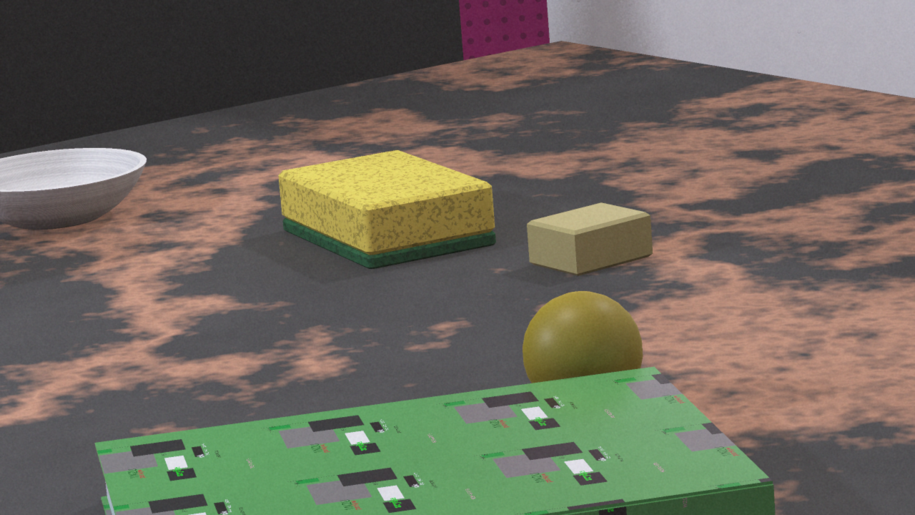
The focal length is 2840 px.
Input: Distance from the ball at (x=580, y=338) to the sponge at (x=387, y=209)? (Unit: metres)
Output: approximately 0.26 metres
Input: How far does the camera sit from the bowl at (x=69, y=199)? (Unit: metres)
Output: approximately 1.34 metres
Input: Depth reading at the block at (x=590, y=239)? (Unit: metres)
Output: approximately 1.20 metres
Input: What's the camera's distance to point (x=422, y=481)? (Unit: metres)
Output: approximately 0.89 metres
Input: How far are the bowl at (x=69, y=199) and point (x=519, y=69) from each other? (Unit: metres)
Output: approximately 0.41 metres
Input: The sponge at (x=387, y=209) or the ball at (x=580, y=338): which one is nearer the camera?
Output: the ball
Input: Can you see whether point (x=663, y=488) or point (x=519, y=69) is farther from the camera?
Output: point (x=519, y=69)
Input: From the camera's viewpoint, is point (x=454, y=486) closer in than point (x=784, y=145)? Yes or no?
Output: yes
